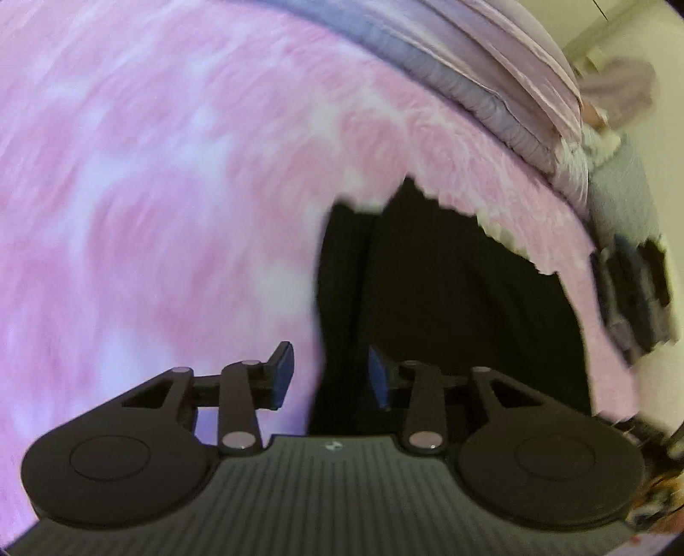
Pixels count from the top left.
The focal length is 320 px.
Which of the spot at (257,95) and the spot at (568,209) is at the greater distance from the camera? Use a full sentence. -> Between the spot at (257,95) and the spot at (568,209), the one lying at greater depth is the spot at (568,209).
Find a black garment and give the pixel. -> (449,308)
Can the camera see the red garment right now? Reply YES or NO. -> NO
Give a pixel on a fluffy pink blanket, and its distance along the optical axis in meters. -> (149,192), 0.20 m
